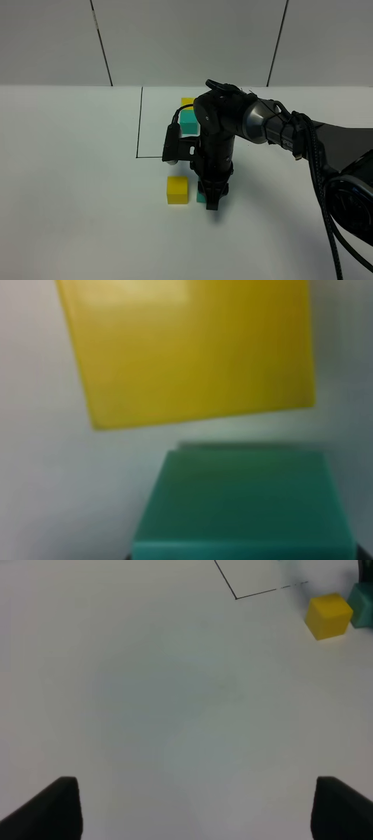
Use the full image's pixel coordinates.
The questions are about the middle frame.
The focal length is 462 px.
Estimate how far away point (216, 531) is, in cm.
8.7
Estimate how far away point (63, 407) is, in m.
0.12
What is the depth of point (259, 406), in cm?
8.9
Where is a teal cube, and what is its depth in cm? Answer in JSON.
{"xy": [242, 524], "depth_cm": 8.9}
